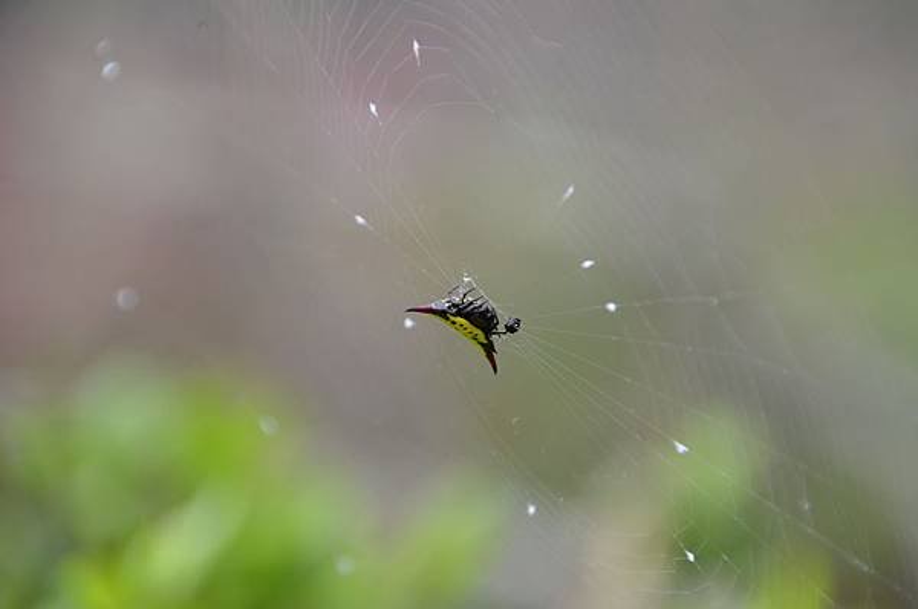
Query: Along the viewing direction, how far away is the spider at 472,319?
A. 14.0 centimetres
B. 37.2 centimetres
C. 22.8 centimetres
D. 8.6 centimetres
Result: C
